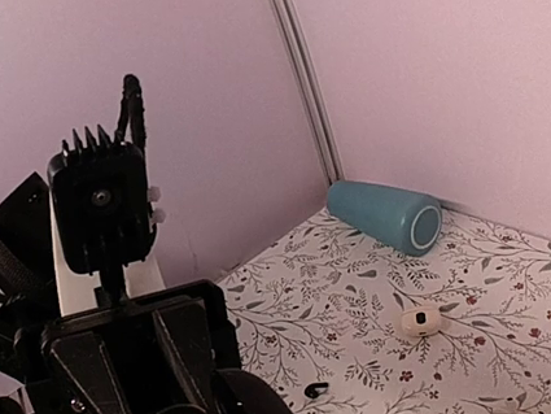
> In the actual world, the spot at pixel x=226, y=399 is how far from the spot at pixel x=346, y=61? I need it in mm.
~743 mm.
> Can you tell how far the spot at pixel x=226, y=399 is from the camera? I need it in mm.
~118 mm.
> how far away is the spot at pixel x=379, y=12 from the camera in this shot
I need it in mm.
~657 mm.
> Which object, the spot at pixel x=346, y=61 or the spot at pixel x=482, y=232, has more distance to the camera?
The spot at pixel x=346, y=61.
